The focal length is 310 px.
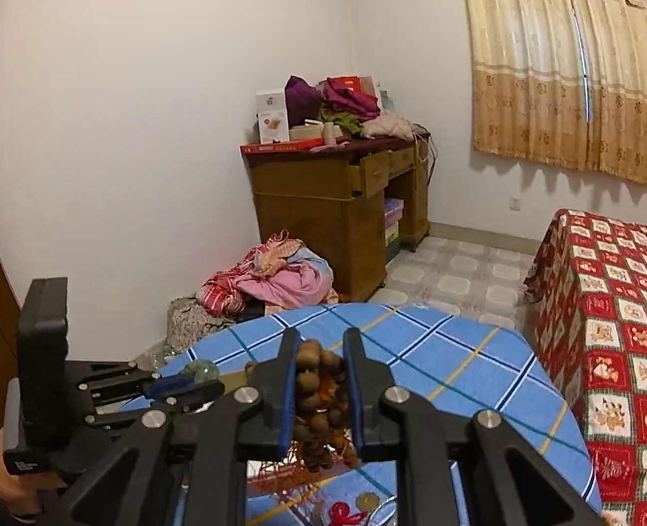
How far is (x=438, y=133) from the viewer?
6.319ft

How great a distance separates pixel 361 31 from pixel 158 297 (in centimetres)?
227.4

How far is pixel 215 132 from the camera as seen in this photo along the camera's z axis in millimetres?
1240

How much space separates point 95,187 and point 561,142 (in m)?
2.435

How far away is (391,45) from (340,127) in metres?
1.045

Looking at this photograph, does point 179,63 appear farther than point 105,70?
Yes

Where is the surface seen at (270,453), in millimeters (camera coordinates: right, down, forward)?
(-13, 49, 66)

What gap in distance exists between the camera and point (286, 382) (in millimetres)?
87

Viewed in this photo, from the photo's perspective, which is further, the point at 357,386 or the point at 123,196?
the point at 123,196

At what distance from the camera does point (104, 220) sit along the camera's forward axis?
914 mm

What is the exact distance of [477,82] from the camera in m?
1.547

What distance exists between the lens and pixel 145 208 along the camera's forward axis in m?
1.051

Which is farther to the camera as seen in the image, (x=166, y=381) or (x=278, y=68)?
(x=278, y=68)

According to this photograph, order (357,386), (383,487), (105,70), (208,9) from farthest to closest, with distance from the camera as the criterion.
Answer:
(208,9) > (105,70) > (383,487) > (357,386)

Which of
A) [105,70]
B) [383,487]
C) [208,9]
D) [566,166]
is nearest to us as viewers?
[383,487]

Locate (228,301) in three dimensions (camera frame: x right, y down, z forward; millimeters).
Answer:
(-408, 167, 1256)

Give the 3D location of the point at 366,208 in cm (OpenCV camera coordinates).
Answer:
(19.4, -24.2, 134.6)

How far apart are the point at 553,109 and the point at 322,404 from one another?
83.87 inches

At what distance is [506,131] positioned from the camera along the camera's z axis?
1.585m

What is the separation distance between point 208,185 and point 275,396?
53.86 inches

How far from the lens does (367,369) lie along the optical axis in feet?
0.307

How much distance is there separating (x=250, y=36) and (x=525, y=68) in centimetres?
166.2

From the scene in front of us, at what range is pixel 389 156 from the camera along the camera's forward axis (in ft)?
4.717
